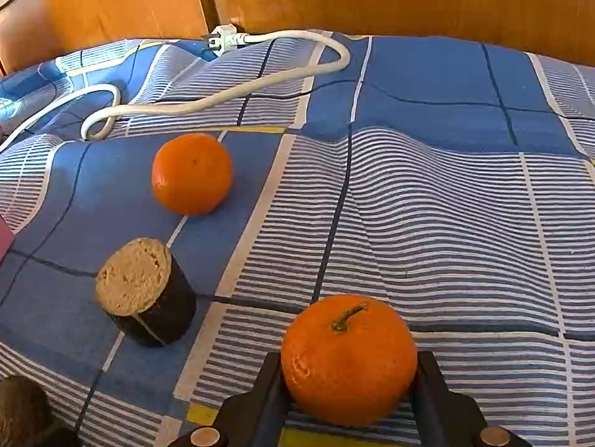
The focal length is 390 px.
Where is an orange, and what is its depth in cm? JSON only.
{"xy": [348, 353], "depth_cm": 9.5}
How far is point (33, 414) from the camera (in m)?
0.094
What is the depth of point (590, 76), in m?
0.242
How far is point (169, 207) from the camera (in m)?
0.167
